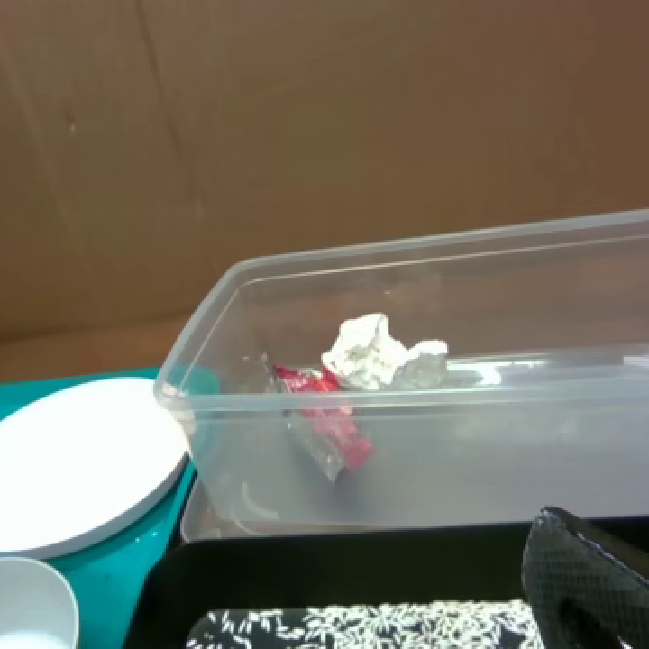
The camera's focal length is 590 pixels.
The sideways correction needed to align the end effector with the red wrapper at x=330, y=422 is 4 centimetres right.
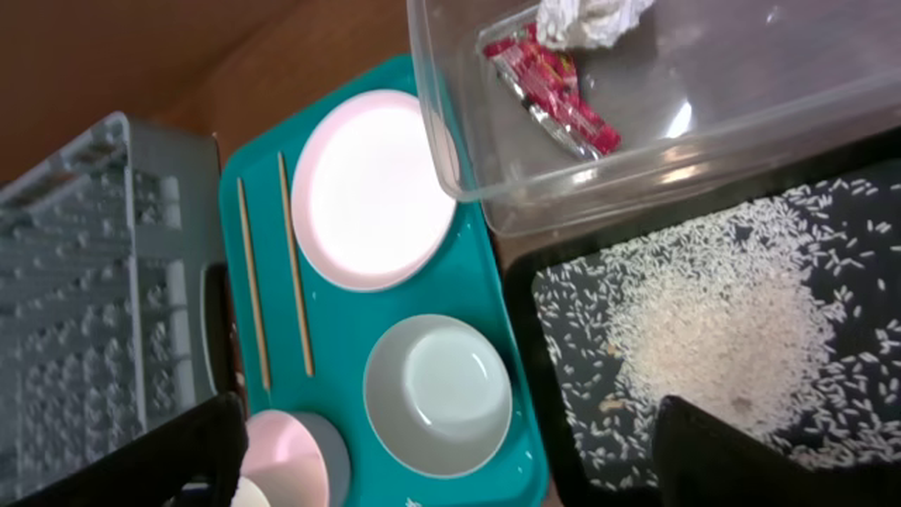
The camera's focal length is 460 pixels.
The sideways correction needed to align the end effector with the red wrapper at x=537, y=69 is 7 centimetres right.
